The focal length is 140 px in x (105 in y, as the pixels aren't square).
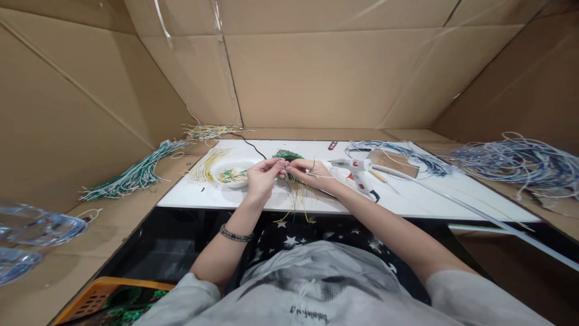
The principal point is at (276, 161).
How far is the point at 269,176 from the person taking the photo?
294 mm

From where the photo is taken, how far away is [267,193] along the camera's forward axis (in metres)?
0.293

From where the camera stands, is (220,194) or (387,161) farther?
(387,161)

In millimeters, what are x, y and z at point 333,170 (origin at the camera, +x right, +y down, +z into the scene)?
(176, 35, 440)

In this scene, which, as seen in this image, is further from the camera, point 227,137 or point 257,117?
point 257,117

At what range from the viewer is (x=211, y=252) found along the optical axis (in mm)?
262

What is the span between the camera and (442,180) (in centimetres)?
39.3

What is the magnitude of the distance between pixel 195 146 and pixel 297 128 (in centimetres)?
50.2

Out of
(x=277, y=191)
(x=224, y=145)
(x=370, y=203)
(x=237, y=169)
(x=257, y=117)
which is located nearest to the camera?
(x=370, y=203)

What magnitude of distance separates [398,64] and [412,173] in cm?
52.6

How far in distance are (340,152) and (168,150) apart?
645 millimetres

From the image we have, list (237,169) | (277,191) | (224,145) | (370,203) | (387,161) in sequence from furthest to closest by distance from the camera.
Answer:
(224,145) → (387,161) → (237,169) → (277,191) → (370,203)

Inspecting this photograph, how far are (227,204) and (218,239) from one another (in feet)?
0.305

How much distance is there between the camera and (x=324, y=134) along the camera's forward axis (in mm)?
688

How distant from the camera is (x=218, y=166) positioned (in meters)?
0.438

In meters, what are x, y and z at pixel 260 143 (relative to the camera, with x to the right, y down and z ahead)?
(-0.067, -0.104, 0.613)

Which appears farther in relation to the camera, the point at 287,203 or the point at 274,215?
the point at 274,215

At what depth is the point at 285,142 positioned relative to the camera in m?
0.615

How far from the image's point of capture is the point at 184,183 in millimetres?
390

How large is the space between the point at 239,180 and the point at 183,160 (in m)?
0.264

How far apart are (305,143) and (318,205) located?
363mm

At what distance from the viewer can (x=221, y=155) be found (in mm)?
519

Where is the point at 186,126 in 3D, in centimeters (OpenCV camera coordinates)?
(-42.3, -21.8, 66.9)
